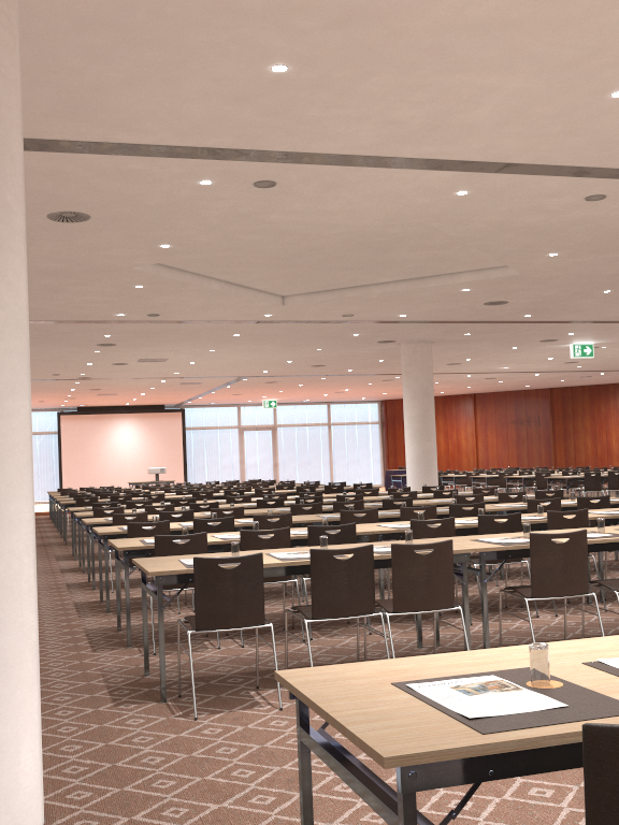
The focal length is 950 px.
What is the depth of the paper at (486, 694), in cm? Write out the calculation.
Edge pixels: (406, 685), (565, 706)
Physical size ≈ 43.9 cm
Size in pixels = √((565 - 406)² + (706 - 685)²) = 160 px
Depth = focal length · physical size / size in pixels = 950 · 43.9 / 160 = 260.7 cm
